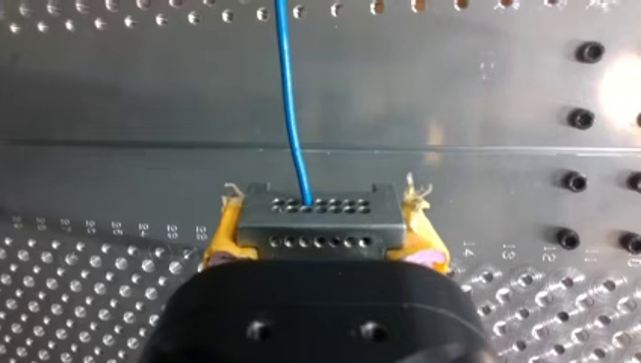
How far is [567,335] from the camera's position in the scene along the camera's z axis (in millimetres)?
249

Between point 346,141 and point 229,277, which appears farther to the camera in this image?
point 346,141

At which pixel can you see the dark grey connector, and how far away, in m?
[318, 220], 0.118 m

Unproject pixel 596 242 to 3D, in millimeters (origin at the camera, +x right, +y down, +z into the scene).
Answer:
(142, 29, 233)

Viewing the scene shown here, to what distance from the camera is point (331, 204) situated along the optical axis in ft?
0.41

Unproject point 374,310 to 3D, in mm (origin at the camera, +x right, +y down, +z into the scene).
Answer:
(9, 21, 76)

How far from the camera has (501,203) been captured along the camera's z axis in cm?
23.9

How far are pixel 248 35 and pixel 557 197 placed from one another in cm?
18.2

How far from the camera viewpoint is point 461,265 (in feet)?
0.83

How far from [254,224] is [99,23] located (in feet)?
0.69

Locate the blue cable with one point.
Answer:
[289,106]

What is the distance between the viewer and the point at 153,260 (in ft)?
0.98

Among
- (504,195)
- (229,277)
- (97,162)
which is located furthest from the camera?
(97,162)

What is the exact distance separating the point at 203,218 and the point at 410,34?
16.2 cm

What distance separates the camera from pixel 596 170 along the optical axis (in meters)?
0.23

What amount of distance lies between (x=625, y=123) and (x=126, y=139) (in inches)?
10.72

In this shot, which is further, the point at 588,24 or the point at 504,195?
the point at 504,195

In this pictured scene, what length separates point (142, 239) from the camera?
296mm

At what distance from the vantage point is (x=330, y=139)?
25.1cm
